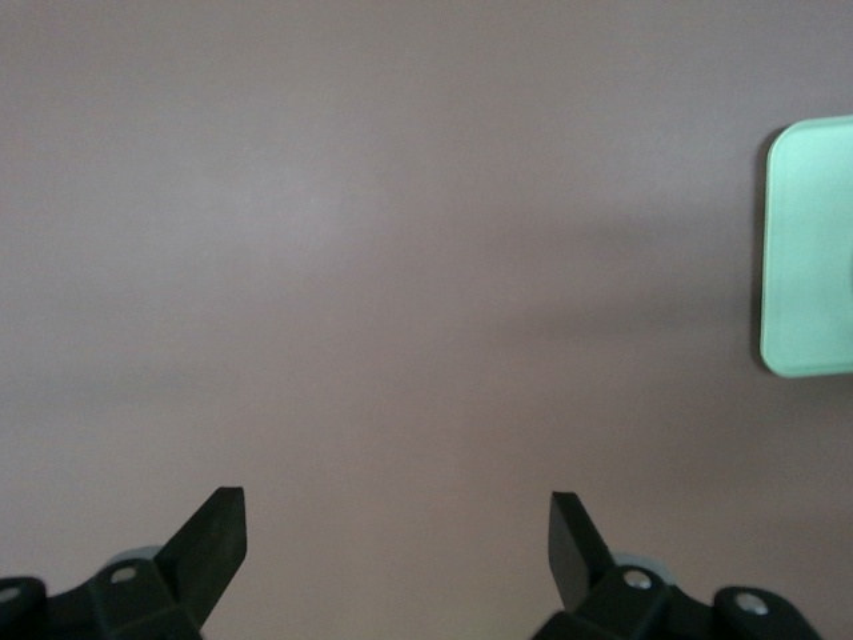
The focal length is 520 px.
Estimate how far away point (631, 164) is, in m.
0.536
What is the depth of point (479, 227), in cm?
55.2
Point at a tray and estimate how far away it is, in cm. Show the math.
Position in the image: (811, 252)
Edges: (805, 120), (805, 376)
Span in pixels = 376 - 120 = 256 px
Actual span ≈ 27.2 cm
Distance = focal length × actual span / span in pixels = 520 × 27.2 / 256 = 55.2 cm
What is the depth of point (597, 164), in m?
0.537
